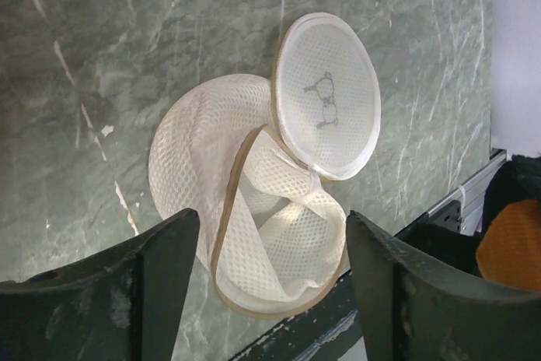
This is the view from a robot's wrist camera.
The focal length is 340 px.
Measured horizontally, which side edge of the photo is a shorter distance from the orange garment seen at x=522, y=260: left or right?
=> right
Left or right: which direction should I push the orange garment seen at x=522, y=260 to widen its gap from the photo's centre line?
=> right
